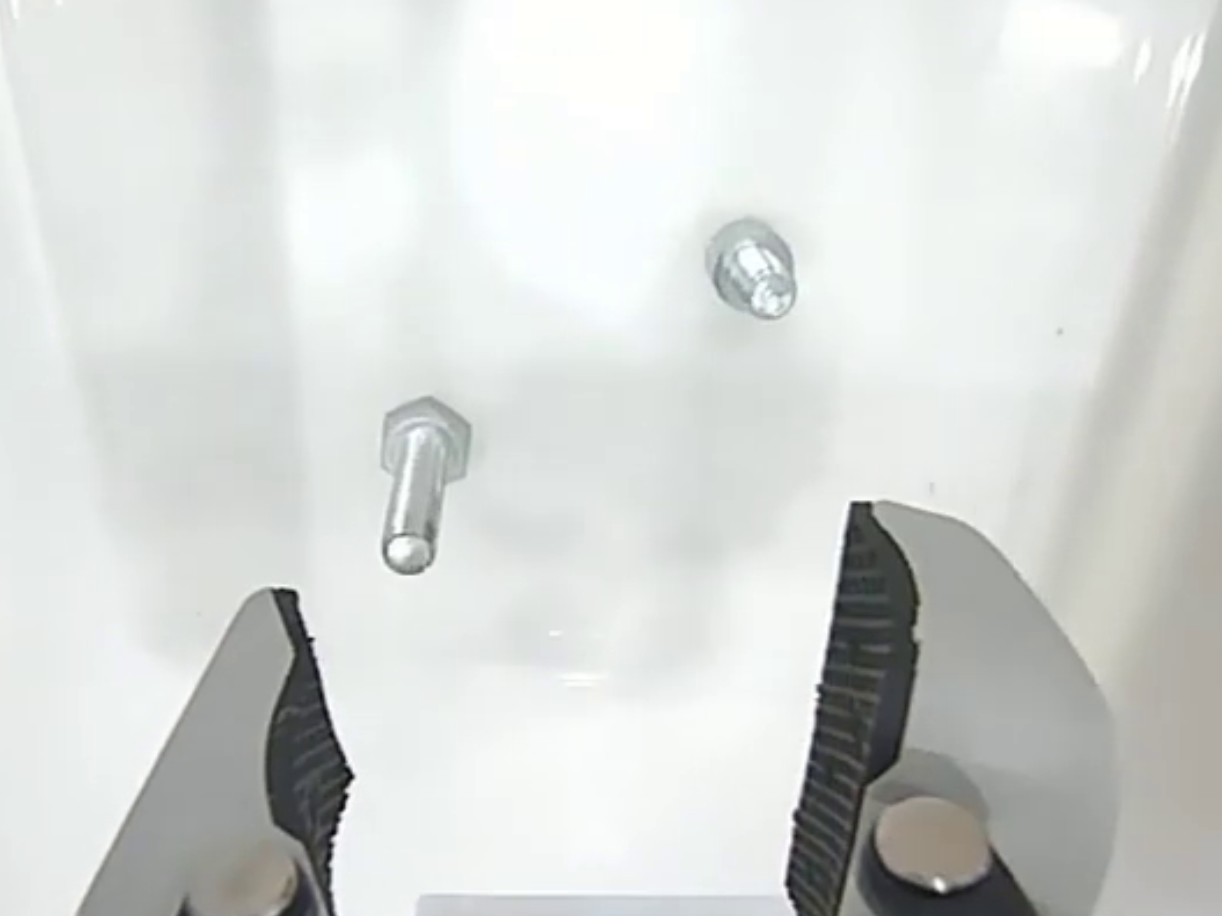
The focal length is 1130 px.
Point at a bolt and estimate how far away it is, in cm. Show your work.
Position in the image: (423, 448)
Endpoints: (426, 397), (426, 569)
Span in the image = 569 - 397 = 172 px
Real span ~ 2.9 cm
Depth = focal length * real span / span in the image = 1130 * 2.9 / 172 = 19.1 cm
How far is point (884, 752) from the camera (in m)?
0.101
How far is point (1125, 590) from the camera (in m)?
0.197
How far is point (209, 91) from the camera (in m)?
0.158
